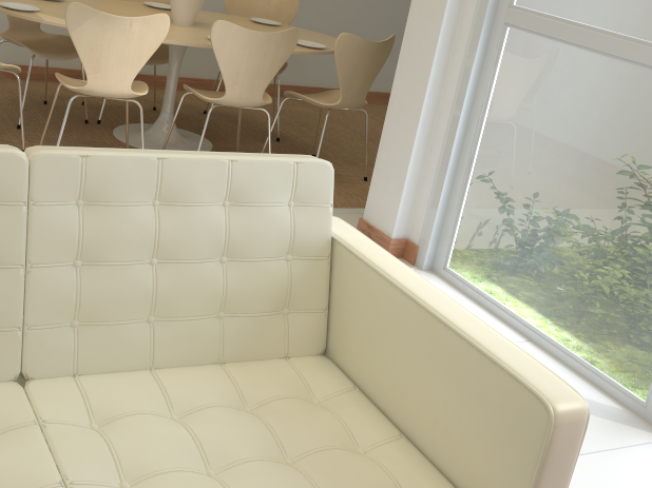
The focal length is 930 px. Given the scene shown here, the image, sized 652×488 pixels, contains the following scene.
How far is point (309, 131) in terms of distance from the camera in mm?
6592

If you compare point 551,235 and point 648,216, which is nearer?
point 648,216

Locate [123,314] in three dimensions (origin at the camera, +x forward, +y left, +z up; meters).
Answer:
(2.12, 0.46, -0.16)

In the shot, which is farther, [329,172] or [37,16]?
[37,16]

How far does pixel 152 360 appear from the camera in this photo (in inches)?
85.4

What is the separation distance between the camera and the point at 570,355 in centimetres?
378

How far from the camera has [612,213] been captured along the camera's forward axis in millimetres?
3585

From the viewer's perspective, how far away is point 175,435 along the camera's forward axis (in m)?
1.96

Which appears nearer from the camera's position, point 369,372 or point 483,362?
point 483,362

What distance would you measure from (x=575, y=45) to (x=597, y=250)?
800 millimetres

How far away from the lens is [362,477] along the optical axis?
1973mm

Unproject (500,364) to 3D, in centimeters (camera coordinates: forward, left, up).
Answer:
(191, -34, -23)

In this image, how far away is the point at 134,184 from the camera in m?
2.09

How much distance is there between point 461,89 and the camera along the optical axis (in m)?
4.16

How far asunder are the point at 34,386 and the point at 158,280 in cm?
36

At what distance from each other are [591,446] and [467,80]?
5.45 ft

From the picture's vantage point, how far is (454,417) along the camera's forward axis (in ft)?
6.64

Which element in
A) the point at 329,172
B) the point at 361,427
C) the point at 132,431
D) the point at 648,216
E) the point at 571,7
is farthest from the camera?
the point at 571,7

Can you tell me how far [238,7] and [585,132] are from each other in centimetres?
321

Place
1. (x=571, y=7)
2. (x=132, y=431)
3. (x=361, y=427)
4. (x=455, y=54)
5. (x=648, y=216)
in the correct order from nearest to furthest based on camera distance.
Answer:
(x=132, y=431) < (x=361, y=427) < (x=648, y=216) < (x=571, y=7) < (x=455, y=54)

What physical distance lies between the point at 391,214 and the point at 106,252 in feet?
8.29

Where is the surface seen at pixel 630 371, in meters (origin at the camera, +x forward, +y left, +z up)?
(3.55, -1.10, -0.46)

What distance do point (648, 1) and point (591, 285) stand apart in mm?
1077
